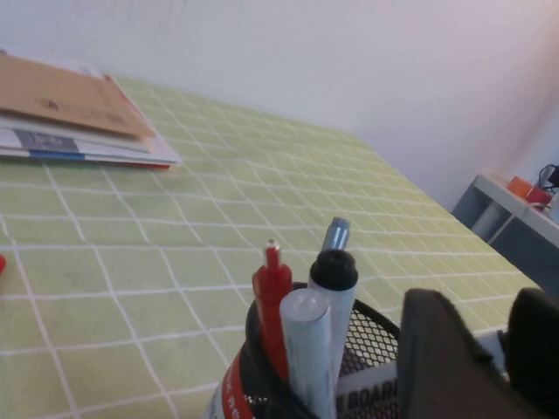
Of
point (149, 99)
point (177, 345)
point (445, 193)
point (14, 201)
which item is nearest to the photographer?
point (177, 345)

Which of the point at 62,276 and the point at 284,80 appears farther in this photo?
the point at 284,80

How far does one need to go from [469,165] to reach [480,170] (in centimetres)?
5.5

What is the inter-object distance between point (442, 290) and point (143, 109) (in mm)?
386

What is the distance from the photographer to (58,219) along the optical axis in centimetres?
36.3

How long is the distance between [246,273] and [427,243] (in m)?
0.321

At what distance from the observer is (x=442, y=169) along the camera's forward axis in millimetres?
1178

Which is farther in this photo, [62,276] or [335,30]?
[335,30]

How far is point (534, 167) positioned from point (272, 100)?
0.868 m

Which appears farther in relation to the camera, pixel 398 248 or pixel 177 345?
pixel 398 248

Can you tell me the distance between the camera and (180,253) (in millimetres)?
392

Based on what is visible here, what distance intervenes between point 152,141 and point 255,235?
0.127 meters

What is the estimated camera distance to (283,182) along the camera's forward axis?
0.612m

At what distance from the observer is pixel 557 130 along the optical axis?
4.341 feet

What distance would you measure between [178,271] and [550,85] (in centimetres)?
113.0

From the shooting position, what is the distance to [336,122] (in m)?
0.931

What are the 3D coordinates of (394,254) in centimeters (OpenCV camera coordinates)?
(13.0, 4.1, 57.6)

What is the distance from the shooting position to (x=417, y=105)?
101.1cm

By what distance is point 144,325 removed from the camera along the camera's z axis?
0.312 metres

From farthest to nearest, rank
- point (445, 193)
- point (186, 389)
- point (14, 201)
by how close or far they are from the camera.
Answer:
point (445, 193), point (14, 201), point (186, 389)

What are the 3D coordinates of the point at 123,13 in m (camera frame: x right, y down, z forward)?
(-0.180, -0.243, 0.637)

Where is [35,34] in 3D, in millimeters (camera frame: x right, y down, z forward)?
(-268, -205, 599)

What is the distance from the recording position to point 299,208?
1.863 ft
